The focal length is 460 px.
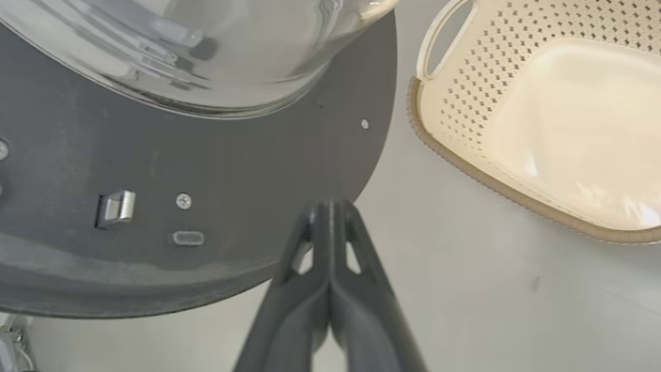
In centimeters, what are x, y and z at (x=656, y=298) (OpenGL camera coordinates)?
(31.6, -10.9, -45.3)

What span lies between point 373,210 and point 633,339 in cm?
37.9

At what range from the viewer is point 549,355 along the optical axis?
1.617ft

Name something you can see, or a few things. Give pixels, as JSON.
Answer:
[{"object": "latch", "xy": [117, 208]}]

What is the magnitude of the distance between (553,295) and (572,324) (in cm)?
3.6

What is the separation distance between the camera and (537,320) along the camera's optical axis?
516 millimetres

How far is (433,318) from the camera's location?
23.50 inches

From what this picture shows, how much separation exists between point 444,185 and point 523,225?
13.1cm

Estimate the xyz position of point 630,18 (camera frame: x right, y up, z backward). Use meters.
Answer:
(0.299, 0.167, -0.479)

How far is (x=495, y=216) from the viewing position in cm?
59.7

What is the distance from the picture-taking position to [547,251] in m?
0.540

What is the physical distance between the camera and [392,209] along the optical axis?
712 millimetres

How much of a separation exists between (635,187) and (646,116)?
0.080m

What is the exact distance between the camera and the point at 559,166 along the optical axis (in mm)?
536

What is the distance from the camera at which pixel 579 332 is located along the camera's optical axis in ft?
1.589
